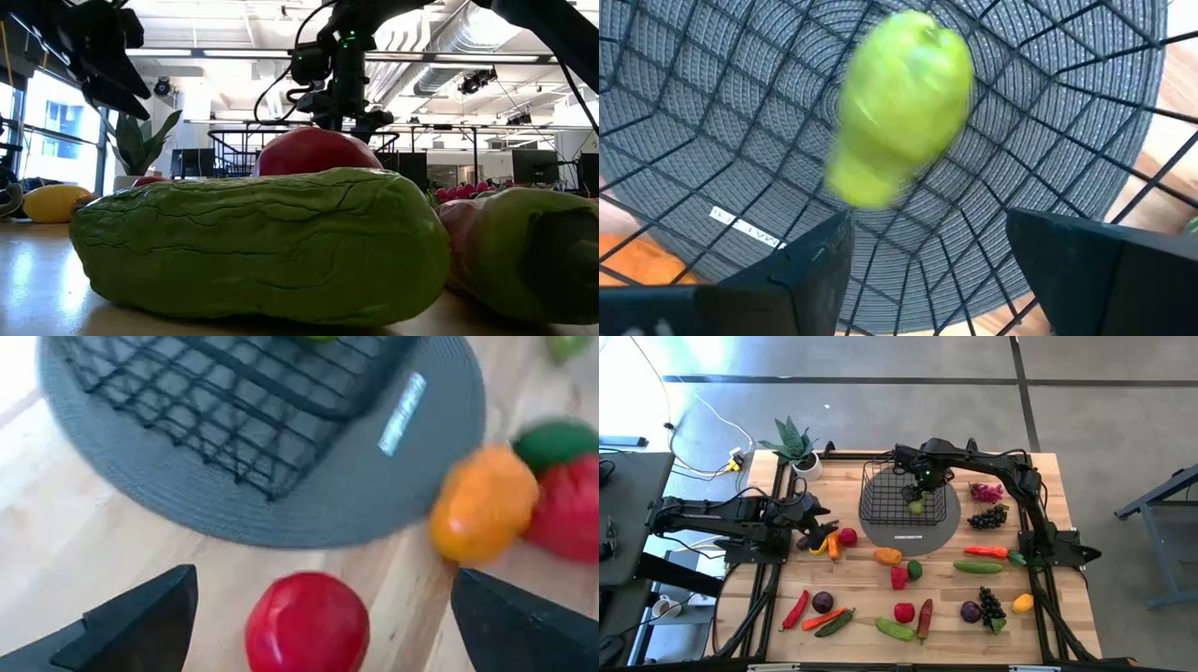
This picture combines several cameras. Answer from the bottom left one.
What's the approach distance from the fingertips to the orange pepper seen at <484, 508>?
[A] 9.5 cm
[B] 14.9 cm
B
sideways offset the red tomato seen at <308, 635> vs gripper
0.4 cm left
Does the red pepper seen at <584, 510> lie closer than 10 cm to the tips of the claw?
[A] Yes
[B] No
B
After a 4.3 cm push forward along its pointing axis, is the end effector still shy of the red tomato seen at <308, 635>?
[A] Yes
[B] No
A
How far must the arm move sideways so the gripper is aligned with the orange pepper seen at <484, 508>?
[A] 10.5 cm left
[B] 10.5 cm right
B
